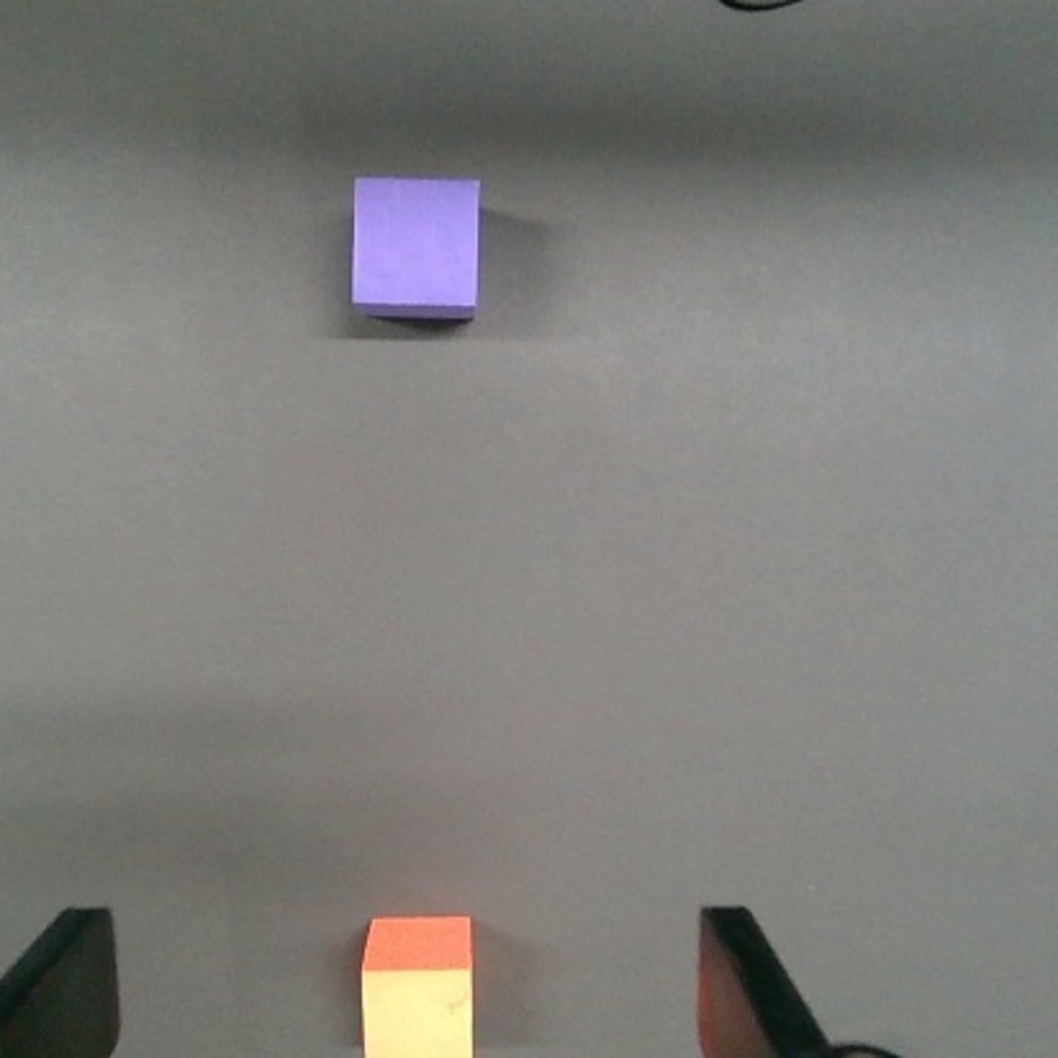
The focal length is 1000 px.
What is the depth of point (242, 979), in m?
0.61
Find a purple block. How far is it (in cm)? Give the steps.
Pixel: (414, 260)
Endpoints: (413, 318), (418, 182)
Size in the image = sqrt((418 - 413)**2 + (318 - 182)**2) = 136 px
Real size ~ 6.4 cm
Depth = focal length * real size / size in the image = 1000 * 6.4 / 136 = 47.1 cm
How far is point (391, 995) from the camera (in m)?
0.55
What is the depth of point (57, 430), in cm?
55.7
